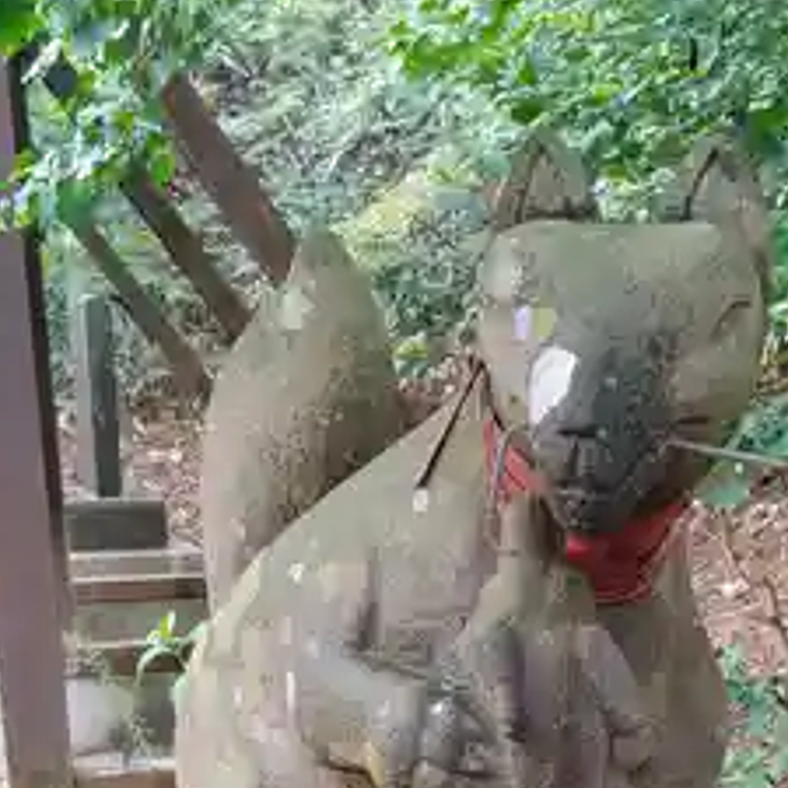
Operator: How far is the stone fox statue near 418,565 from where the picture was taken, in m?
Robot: 1.66
